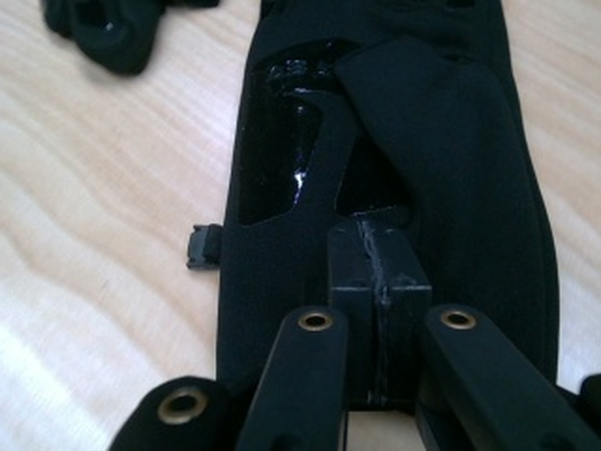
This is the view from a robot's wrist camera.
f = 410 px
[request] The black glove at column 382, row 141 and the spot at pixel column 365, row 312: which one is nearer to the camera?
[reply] The spot at pixel column 365, row 312 is closest.
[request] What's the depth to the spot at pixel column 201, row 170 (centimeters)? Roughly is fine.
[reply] Close to 14 cm.
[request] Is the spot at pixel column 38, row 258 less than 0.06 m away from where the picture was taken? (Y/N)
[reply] N
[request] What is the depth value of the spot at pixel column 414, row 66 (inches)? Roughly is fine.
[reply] 5 in or so.
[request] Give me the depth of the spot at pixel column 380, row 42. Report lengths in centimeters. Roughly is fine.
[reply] 15 cm, roughly.
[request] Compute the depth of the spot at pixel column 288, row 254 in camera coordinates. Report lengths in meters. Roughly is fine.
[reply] Roughly 0.10 m from the viewpoint.
